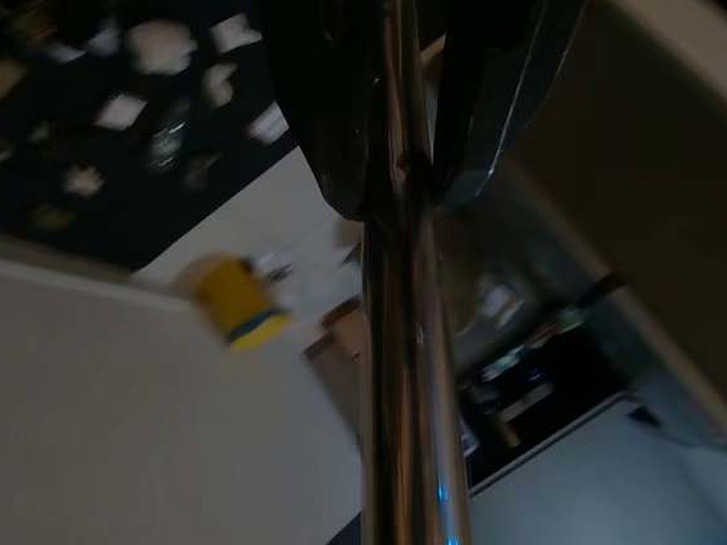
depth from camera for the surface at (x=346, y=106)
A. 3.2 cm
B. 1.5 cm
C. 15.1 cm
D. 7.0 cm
D. 7.0 cm
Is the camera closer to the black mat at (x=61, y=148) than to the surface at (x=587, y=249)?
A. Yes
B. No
A. Yes
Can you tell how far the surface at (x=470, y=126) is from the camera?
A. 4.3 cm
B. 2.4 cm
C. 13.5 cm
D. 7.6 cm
D. 7.6 cm
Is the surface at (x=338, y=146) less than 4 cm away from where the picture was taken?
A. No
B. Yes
A. No
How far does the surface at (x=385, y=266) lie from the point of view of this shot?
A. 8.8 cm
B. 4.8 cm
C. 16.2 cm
A. 8.8 cm
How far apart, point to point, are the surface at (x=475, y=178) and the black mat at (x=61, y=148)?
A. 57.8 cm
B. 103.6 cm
B. 103.6 cm
